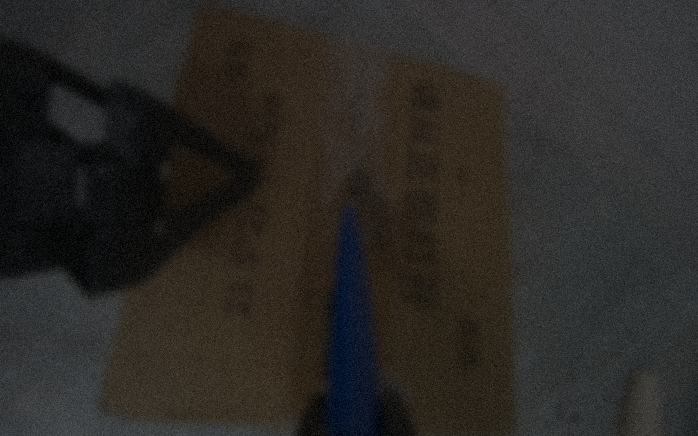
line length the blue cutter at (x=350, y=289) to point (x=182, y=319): 9.1 centimetres
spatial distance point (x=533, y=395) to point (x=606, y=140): 35.2 centimetres
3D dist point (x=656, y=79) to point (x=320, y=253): 47.1 centimetres
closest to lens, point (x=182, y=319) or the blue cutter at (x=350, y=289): the blue cutter at (x=350, y=289)
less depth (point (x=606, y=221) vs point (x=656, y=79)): point (x=656, y=79)
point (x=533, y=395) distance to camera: 39.5 centimetres
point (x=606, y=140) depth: 48.0 centimetres
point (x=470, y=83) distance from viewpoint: 22.8 centimetres
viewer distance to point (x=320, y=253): 17.5 centimetres
